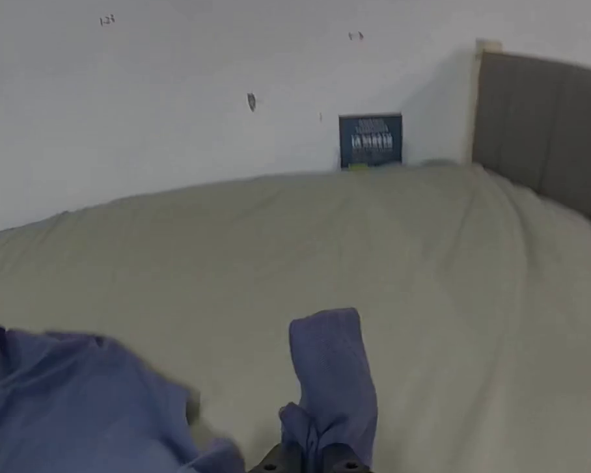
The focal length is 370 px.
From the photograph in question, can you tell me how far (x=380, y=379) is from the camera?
1.088ft

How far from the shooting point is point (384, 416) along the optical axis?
29.5cm

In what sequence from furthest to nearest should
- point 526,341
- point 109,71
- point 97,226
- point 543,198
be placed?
point 109,71 > point 97,226 > point 543,198 > point 526,341

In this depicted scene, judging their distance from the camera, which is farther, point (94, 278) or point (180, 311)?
point (94, 278)

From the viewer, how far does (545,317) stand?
1.192 ft

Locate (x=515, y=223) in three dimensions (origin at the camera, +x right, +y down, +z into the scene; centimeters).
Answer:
(36.7, -3.2, 54.9)

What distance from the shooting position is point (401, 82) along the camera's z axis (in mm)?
928

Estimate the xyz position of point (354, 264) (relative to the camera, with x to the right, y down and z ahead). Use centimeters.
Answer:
(8.2, 3.8, 50.8)

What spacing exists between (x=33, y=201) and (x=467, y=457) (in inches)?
47.48

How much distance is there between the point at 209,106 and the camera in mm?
912

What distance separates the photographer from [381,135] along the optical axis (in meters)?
0.992

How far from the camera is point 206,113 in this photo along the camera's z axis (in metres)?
0.919

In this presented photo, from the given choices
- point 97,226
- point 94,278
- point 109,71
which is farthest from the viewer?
point 109,71

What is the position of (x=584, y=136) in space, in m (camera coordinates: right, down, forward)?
(0.492, -0.195, 0.502)

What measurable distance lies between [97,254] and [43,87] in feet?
1.880

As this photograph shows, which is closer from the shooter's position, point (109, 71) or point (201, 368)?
point (201, 368)

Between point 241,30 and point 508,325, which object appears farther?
point 241,30

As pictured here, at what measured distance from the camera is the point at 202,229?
2.193 ft

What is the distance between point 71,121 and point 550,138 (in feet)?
3.711

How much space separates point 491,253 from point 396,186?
1.007ft

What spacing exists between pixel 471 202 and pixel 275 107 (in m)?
0.548

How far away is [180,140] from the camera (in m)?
0.940

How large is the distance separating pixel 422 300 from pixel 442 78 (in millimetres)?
767
